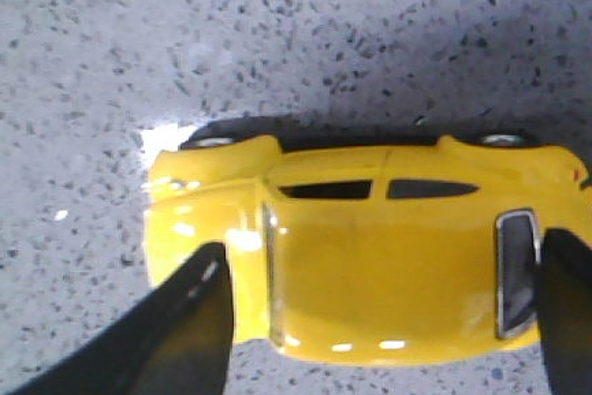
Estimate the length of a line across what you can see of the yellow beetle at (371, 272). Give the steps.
Physical span ≈ 4.8 cm
Edge pixels: (371, 145), (371, 365)
Span in pixels = 365 - 145 = 220 px
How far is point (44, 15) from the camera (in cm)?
17.0
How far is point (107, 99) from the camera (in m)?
0.17
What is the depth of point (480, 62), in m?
0.16
